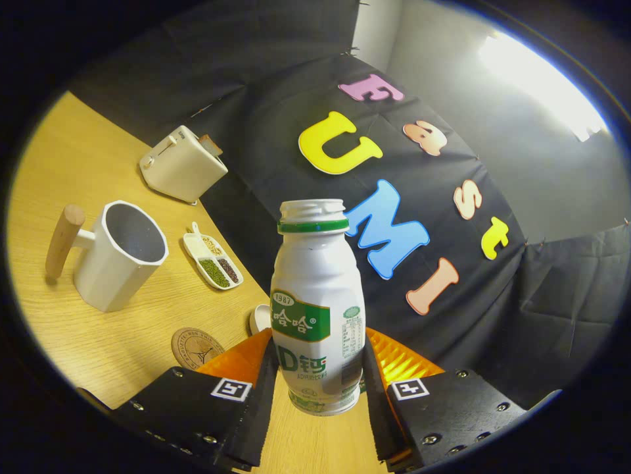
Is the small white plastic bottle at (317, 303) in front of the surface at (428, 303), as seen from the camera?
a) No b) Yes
b
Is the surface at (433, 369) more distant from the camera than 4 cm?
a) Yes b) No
a
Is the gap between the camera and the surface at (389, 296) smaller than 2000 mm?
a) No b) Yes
b
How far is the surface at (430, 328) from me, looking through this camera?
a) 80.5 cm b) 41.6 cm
a
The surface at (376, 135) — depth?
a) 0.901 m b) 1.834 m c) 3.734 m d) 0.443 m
a
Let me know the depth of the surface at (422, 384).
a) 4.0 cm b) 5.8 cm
b
